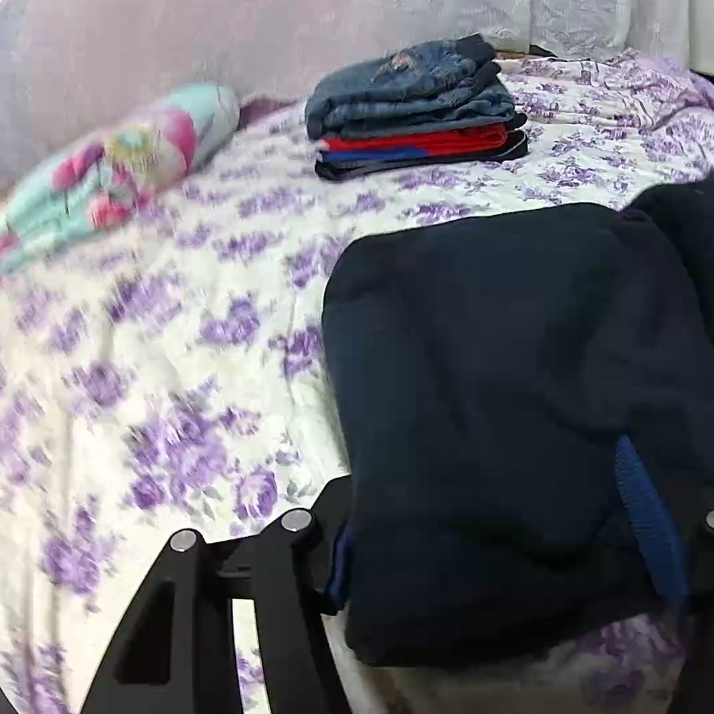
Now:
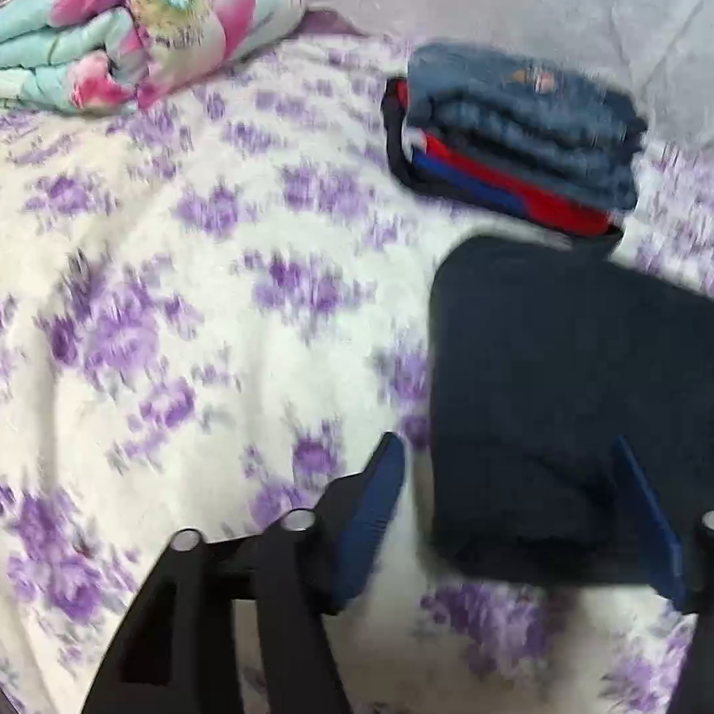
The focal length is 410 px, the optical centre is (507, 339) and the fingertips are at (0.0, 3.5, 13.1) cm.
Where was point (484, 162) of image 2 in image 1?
[375, 136]
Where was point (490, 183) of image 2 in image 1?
[386, 148]
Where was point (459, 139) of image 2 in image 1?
[350, 131]
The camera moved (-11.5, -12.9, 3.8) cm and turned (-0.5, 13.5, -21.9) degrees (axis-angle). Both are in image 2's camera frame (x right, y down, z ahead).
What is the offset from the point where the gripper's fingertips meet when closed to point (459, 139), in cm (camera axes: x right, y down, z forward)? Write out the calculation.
In image 1: (350, 131)
Lens distortion: too large to triangulate
Depth by eye ≈ 28.7 cm
Right of the camera ≈ -3.7 cm
Down from the camera ≈ -15.4 cm
From the fingertips = (right, down, depth) − fingertips = (-3.7, -15.4, 28.7) − (0.0, 3.5, 13.1) = (-3.7, -18.9, 15.6) cm
Would closing now pinch that exact spot? no
